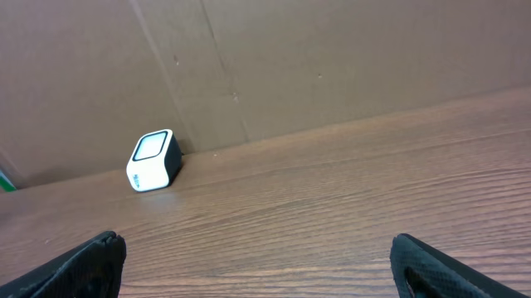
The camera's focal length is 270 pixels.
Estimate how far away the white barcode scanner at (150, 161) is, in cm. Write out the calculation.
True span: about 11.8 cm
Endpoints: (127, 167), (180, 154)
Span in the image = sqrt((180 - 127)^2 + (167 - 154)^2) = 55 px
Depth = focal length * true span / span in the image = 270 * 11.8 / 55 = 57.9 cm
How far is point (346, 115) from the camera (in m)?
0.601
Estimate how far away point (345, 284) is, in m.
0.268
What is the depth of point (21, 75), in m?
0.681
